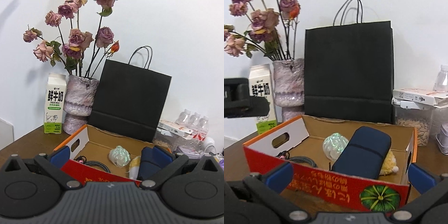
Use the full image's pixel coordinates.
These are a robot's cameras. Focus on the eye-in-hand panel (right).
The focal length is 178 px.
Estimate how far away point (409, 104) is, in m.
0.420
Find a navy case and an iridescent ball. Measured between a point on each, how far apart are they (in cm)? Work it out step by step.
Navy case: pixel (362, 152), depth ≈ 28.8 cm
Iridescent ball: pixel (335, 144), depth ≈ 38.5 cm
Gap in the image plane ≈ 5.4 cm
Depth gap = 38.5 − 28.8 = 9.7 cm
Straight-line distance = √(gap in the image plane² + depth gap²) = √(5.4² + 9.7²) = 11.1 cm
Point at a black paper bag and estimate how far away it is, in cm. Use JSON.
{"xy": [349, 69], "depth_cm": 44.5}
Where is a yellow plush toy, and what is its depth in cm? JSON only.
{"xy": [390, 162], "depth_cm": 32.7}
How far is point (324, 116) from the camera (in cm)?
50.9
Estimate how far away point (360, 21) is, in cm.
49.8
